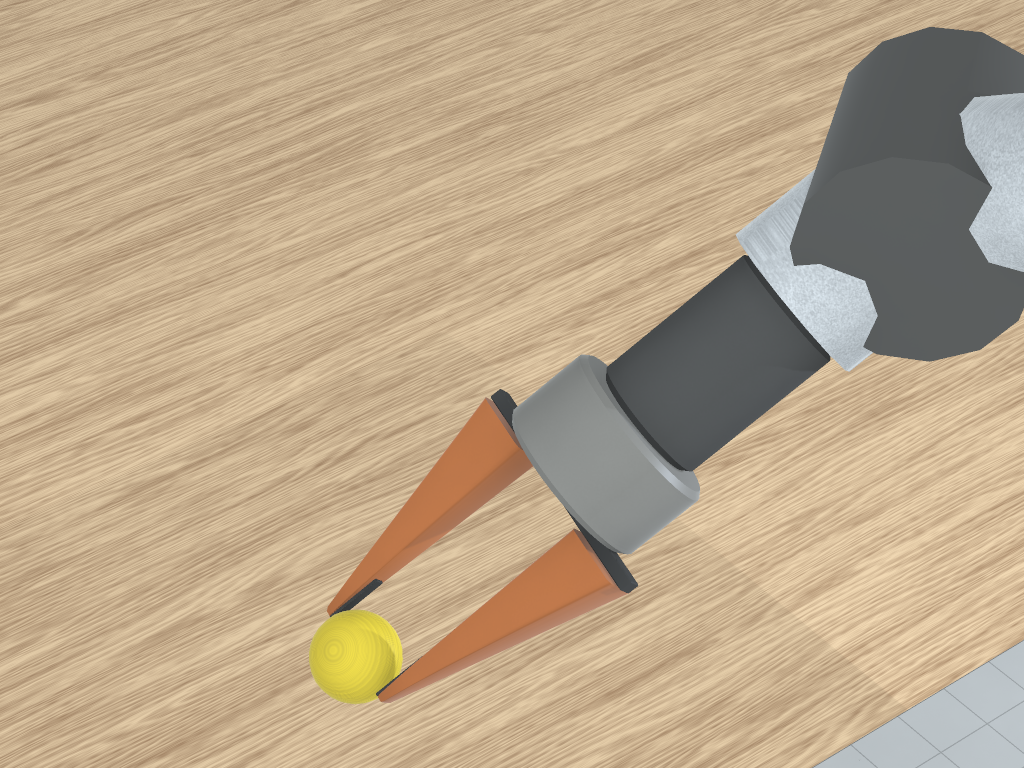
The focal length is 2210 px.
more distant of point <543, 507> / the ball at <355, 656> = point <543, 507>
Euclidean distance point <107, 334> to the ball at <355, 656> = 2.22 m
point <543, 507>–point <547, 471> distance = 1.86 m
measured depth of point <646, 720> = 2.44 m
